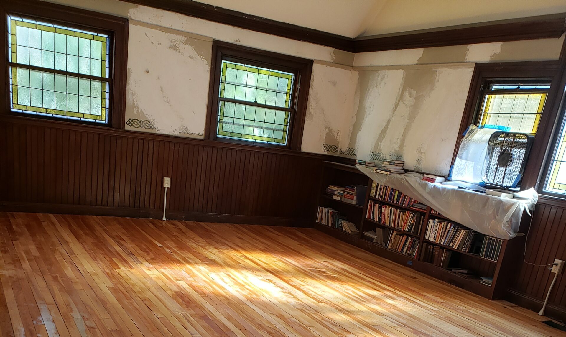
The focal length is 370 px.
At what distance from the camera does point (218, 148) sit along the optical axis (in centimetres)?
526

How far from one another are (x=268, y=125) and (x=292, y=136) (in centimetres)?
40

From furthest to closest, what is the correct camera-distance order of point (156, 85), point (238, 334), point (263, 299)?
point (156, 85), point (263, 299), point (238, 334)

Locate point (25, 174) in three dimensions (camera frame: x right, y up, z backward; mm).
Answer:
(-3149, -79, -4492)

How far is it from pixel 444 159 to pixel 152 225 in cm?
376

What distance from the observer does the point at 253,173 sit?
550 cm

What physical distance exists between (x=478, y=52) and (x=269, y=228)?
3551 mm

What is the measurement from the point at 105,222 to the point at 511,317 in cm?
455

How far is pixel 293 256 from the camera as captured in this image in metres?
4.37

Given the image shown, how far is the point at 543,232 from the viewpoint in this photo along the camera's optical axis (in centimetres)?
367

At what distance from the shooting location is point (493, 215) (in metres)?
3.68

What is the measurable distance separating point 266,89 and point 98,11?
2.34m

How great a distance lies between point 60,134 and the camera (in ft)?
14.9

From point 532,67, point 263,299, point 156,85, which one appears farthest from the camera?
point 156,85

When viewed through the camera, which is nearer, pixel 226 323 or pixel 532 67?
pixel 226 323

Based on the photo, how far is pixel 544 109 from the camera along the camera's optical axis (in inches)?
146

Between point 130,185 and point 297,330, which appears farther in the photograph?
point 130,185

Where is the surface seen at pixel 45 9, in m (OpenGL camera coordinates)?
(-2.75, 1.84, -4.26)

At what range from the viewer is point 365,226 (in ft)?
16.8

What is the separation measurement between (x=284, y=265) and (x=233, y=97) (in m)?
2.56

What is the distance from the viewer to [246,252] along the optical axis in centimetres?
425

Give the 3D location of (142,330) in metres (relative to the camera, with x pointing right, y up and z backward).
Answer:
(-0.91, -1.05, -2.38)

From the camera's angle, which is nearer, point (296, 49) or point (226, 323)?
point (226, 323)
